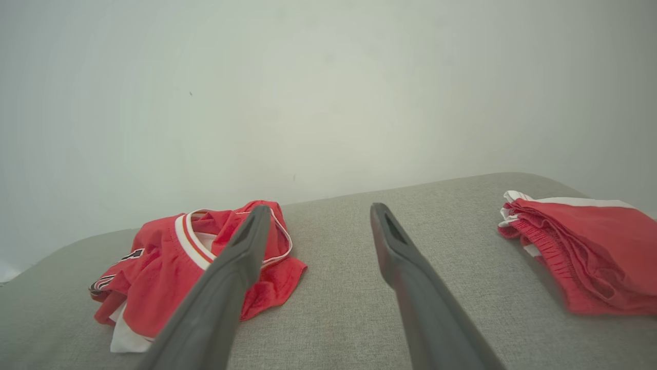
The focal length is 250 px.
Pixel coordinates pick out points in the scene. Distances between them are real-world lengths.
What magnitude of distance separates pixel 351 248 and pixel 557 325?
205 mm

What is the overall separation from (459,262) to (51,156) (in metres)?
1.020

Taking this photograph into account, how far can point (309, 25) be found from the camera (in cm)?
50.8

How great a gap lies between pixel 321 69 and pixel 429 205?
0.376 metres

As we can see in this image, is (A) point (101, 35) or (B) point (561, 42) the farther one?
(A) point (101, 35)

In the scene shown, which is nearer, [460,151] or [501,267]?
[501,267]

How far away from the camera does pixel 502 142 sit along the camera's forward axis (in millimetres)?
575

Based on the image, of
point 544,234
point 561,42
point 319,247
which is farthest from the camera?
point 561,42

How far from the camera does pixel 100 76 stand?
22.43 inches

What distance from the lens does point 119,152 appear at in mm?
644

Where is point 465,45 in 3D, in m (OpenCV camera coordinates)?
(0.281, -0.326, 0.501)

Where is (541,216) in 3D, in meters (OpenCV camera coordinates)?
(0.213, 0.013, 0.243)

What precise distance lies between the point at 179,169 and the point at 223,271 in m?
0.691

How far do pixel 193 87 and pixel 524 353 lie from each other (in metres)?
0.713

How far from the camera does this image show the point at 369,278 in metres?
0.268

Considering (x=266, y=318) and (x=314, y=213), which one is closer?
(x=266, y=318)

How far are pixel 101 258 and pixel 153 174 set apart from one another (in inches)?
12.09

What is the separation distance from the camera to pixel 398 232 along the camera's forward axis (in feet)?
0.305

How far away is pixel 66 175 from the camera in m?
0.679

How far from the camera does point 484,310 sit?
21.4cm

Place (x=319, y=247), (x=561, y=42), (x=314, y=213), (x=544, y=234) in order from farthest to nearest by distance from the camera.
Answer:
(x=561, y=42)
(x=314, y=213)
(x=319, y=247)
(x=544, y=234)

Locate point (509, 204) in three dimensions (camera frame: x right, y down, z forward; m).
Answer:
(0.208, 0.001, 0.281)

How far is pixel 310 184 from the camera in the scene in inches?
25.60
